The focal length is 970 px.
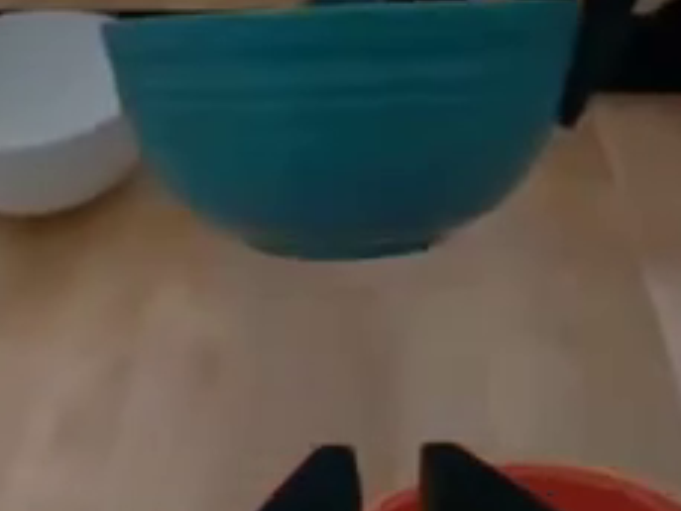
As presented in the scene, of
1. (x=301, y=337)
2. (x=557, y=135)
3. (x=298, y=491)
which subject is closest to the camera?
(x=298, y=491)

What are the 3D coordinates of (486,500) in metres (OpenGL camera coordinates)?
(0.013, -0.023, -0.088)

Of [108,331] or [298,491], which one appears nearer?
[298,491]

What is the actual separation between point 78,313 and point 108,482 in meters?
0.115

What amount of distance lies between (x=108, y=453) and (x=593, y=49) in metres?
0.270

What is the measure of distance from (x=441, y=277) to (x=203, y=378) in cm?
14.3

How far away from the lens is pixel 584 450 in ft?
1.416

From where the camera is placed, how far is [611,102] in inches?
25.96

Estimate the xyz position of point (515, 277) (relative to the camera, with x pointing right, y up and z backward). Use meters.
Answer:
(0.093, -0.013, -0.523)

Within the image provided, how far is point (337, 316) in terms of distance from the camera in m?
0.498

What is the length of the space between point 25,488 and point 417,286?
8.86 inches

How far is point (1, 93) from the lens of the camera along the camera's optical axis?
2.001ft

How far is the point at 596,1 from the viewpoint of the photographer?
0.974 feet

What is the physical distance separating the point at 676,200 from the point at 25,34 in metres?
0.414

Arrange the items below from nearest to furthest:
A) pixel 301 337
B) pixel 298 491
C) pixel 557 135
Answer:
pixel 298 491 < pixel 301 337 < pixel 557 135

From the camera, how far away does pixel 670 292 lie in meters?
0.512

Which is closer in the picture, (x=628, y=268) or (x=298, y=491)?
(x=298, y=491)

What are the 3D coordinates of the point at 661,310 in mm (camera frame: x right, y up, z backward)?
(164, -29, -502)

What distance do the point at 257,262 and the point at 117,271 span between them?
0.253 feet

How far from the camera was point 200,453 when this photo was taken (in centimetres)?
42.9

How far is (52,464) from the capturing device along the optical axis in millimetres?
423

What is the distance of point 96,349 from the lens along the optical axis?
0.480 meters
